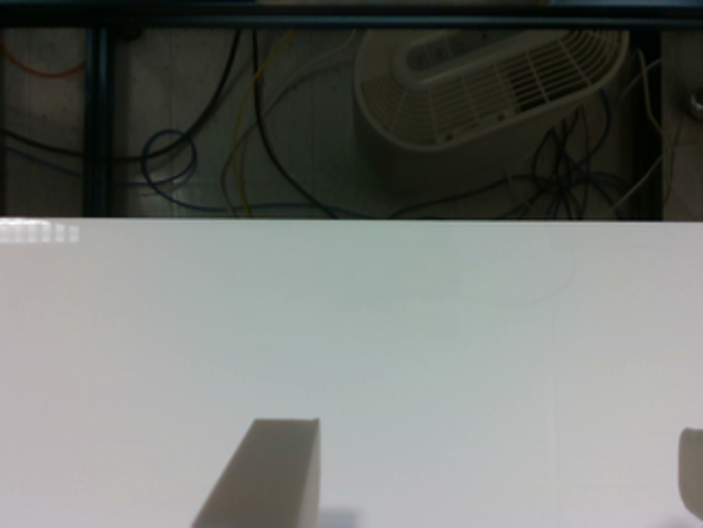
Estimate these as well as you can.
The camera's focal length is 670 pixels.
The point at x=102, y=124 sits 142 cm from the camera.
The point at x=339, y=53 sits 144 cm from the camera.
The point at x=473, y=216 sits 142 cm from the camera.
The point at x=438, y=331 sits 45 cm from the camera.
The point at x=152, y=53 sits 145 cm from the camera.
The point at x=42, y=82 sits 145 cm from the camera.
